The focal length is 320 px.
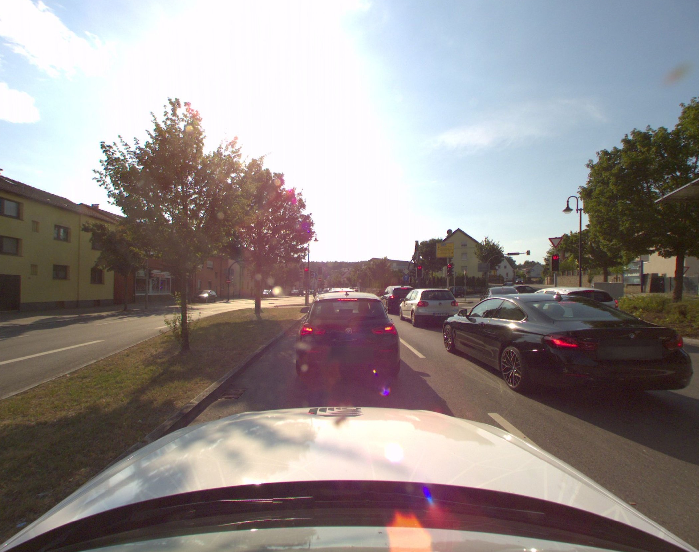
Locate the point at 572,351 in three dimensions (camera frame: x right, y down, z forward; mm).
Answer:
(2725, 922, 4119)

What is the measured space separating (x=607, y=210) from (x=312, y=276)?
23.7 meters

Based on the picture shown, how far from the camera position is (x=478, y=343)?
26.1ft

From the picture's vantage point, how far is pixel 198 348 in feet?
23.8

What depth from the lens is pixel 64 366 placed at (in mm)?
6037

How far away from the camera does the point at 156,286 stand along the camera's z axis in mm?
36336

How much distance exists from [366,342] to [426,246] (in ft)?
170

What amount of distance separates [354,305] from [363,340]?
59cm

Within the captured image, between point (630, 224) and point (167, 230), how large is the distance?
15813mm

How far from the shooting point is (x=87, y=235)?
2388 centimetres

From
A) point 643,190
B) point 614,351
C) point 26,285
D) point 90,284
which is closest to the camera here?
point 614,351

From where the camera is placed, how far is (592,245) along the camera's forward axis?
24.9 m

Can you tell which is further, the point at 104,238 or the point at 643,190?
the point at 104,238

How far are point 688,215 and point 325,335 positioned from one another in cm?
1615

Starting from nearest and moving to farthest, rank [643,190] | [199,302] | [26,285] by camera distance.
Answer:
[643,190] < [26,285] < [199,302]

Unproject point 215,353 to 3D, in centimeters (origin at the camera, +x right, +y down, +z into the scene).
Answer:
(-287, 162, 660)

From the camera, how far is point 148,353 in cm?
677

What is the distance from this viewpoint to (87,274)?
78.1 ft

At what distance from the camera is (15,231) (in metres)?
18.2

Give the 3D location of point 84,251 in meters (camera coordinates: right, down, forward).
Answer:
(-20.46, -1.82, 23.52)

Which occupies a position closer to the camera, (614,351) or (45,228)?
(614,351)

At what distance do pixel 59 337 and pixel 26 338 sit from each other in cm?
90

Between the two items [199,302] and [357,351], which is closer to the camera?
[357,351]
